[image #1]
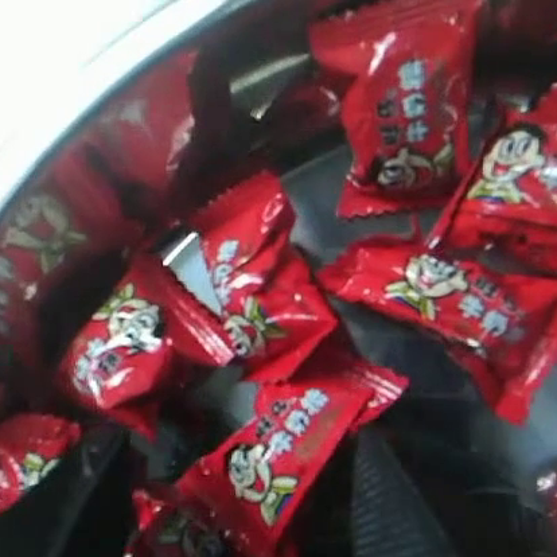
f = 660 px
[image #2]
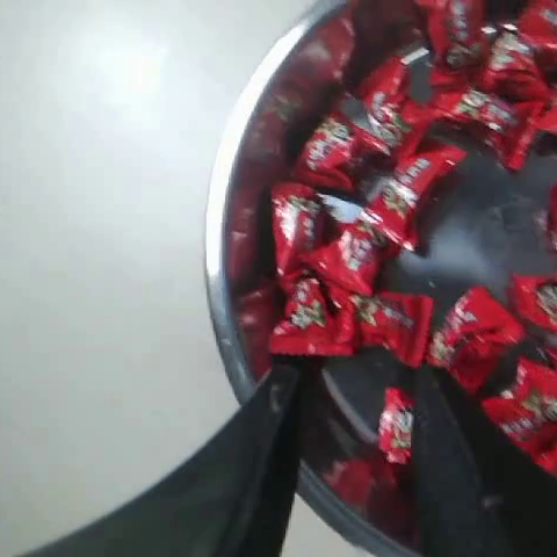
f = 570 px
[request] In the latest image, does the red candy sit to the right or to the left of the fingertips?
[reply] right
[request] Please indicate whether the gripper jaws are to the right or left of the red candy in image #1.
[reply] left
